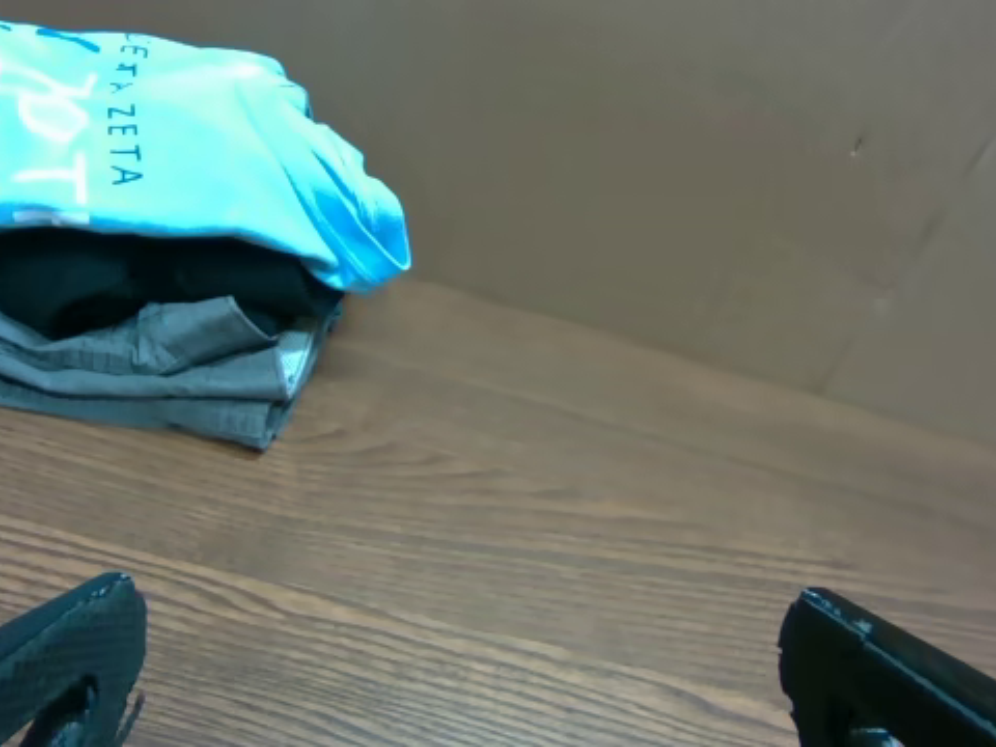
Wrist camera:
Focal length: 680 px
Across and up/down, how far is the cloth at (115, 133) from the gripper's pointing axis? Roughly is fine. 0.18 metres to the left, then 0.03 metres up
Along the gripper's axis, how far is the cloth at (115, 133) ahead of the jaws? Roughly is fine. 0.29 metres
